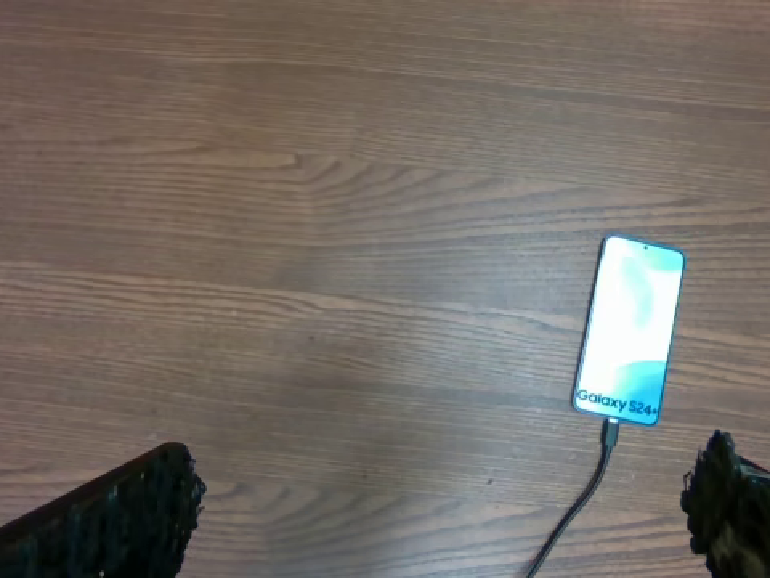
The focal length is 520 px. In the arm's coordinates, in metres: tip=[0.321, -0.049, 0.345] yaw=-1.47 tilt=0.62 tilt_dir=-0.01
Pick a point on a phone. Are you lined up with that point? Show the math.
Phone: pixel (636, 296)
Where the gripper would land if lowered straight down: (418, 395)
Gap right in the image ≈ 0.189 m
Gap up in the image ≈ 0.086 m
Image right, in the arm's axes = (cos(yaw), sin(yaw)) = (cos(-1.47), sin(-1.47)) = (0.101, -0.995)
Image up, in the arm's axes = (-sin(yaw), cos(yaw)) = (0.995, 0.101)
Move = gap right * image right + gap up * image up = 0.189 * (0.101, -0.995) + 0.086 * (0.995, 0.101) = (0.105, -0.179) m
Target = tip + move = (0.321, -0.049) + (0.105, -0.179) = (0.426, -0.228) m
Distance to move = sqrt(0.105^2 + (-0.179)^2) = 0.208 m
Lined up (within 0.02 m)? 0.208 >= 0.02, so no
